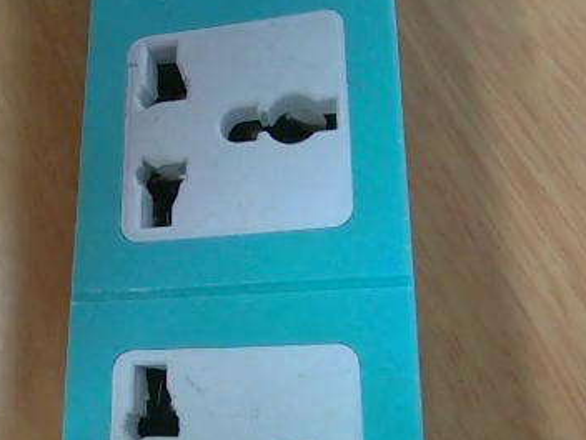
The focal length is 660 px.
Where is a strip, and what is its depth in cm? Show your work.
Location: (242, 257)
Edges: (74, 273), (413, 273)
Apparent span = 413 − 74 = 339 px
Real span ≈ 4.7 cm
Distance = focal length × real span ÷ apparent span = 660 × 4.7 ÷ 339 = 9.2 cm
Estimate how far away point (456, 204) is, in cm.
11.6
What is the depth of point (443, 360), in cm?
11.0
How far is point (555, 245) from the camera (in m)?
0.11
